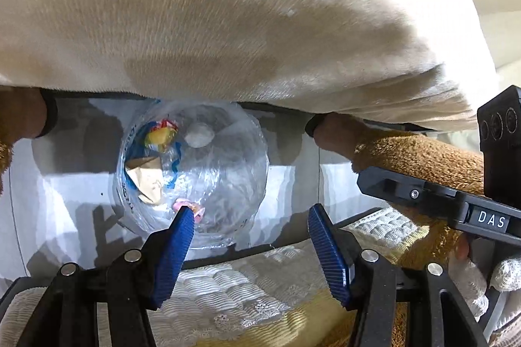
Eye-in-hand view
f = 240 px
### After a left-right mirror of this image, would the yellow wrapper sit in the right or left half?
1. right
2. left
1

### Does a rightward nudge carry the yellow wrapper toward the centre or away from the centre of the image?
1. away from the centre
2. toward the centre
2

